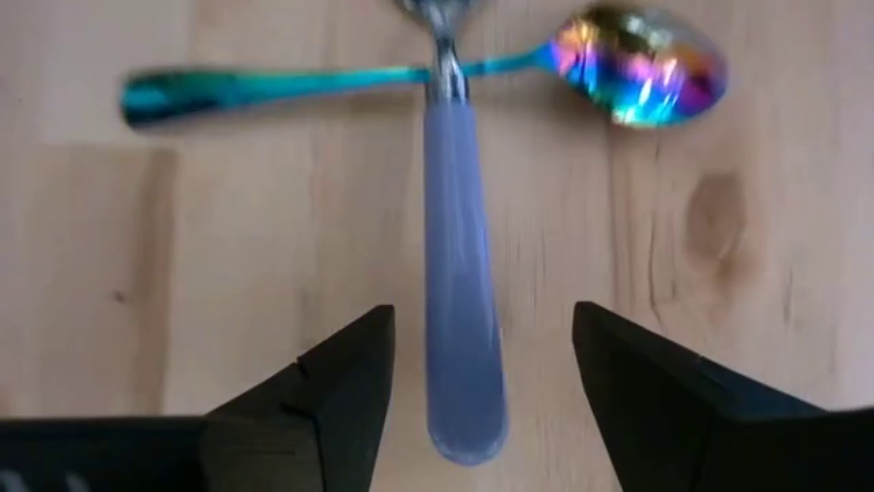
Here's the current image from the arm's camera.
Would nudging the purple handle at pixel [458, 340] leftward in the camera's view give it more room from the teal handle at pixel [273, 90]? no
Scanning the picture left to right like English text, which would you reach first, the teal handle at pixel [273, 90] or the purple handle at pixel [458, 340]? the teal handle
